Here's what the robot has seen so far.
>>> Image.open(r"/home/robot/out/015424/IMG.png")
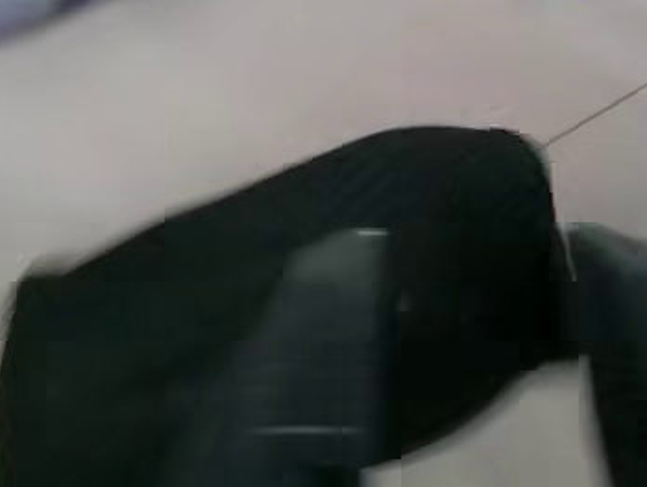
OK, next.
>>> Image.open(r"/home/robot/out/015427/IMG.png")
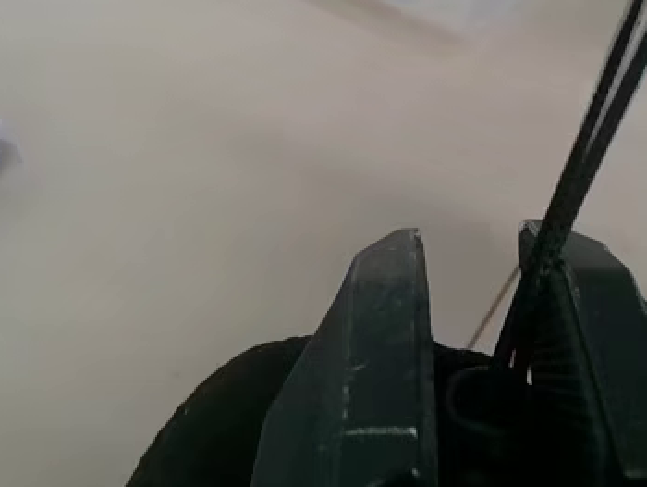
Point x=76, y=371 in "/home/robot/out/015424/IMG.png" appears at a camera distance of 14.4 centimeters.
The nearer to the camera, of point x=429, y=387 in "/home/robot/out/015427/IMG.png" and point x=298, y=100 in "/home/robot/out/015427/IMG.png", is point x=429, y=387 in "/home/robot/out/015427/IMG.png".
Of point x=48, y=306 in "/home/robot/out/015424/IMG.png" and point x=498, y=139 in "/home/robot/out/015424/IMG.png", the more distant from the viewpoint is point x=48, y=306 in "/home/robot/out/015424/IMG.png".
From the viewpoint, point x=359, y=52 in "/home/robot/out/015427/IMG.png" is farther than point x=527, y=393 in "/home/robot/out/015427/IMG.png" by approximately 20.1 centimeters.
